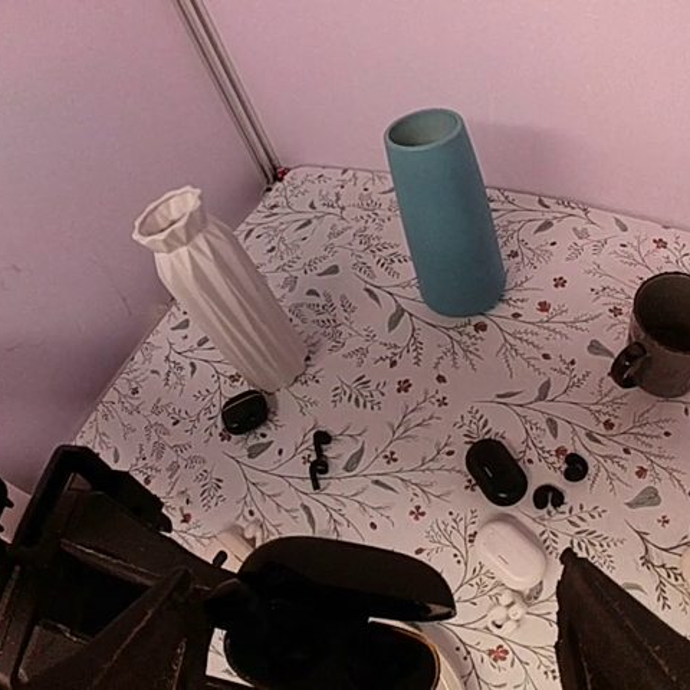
Q1. In a per-half count of items, which half's total, right or left, does the black mug add to?
A1. right

Q2. If the aim is to nudge the white ribbed vase at (x=206, y=269) so it ends up further from the black mug, should the gripper contact the white ribbed vase at (x=206, y=269) on its left or right side from the camera's perspective?
A2. right

Q3. If I put my fingers on the left side of the teal vase at (x=443, y=200), from the camera's view, are they between the teal vase at (x=443, y=200) and the white ribbed vase at (x=206, y=269)?
A3. yes

Q4. Fill the blank with left or right so the sentence is correct for the camera view: 'The gripper is not to the ___ of the teal vase at (x=443, y=200).'
A4. right

